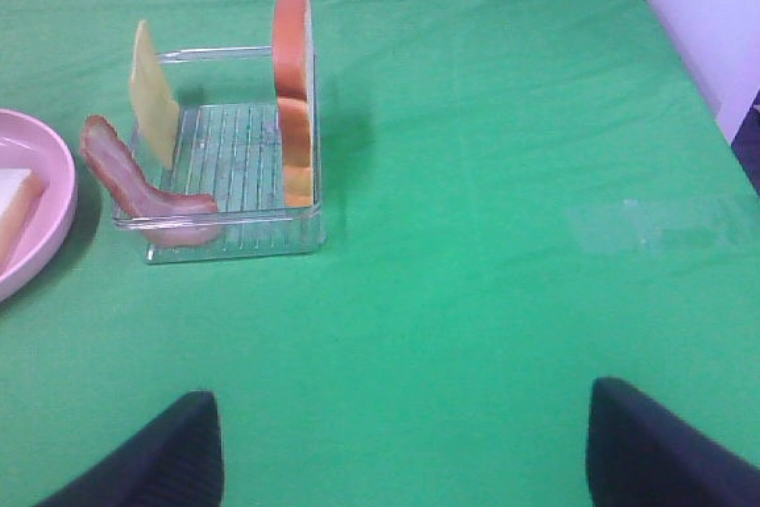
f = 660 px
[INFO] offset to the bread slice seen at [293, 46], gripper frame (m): 0.06 to the left, 0.05 up, 0.32 forward
